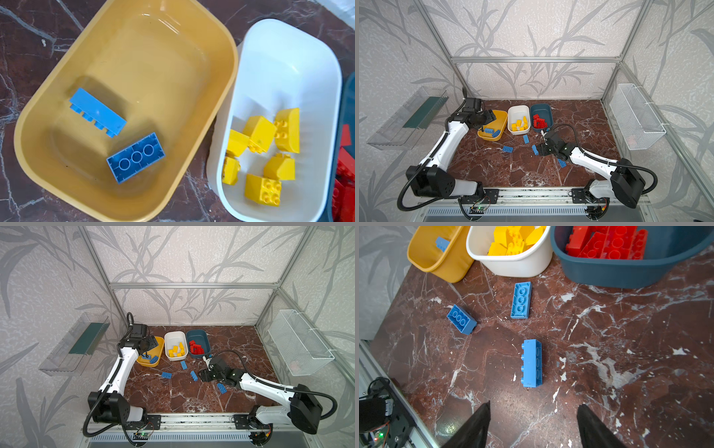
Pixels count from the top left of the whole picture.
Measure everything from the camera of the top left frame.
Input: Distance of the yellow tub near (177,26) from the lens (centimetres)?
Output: 31.6
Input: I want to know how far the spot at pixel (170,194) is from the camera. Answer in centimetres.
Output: 24.1
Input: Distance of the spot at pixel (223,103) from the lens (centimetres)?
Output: 29.6
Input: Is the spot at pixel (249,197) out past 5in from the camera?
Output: yes
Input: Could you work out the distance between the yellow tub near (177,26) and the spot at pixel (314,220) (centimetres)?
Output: 30.1
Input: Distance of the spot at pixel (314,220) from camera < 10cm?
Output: no
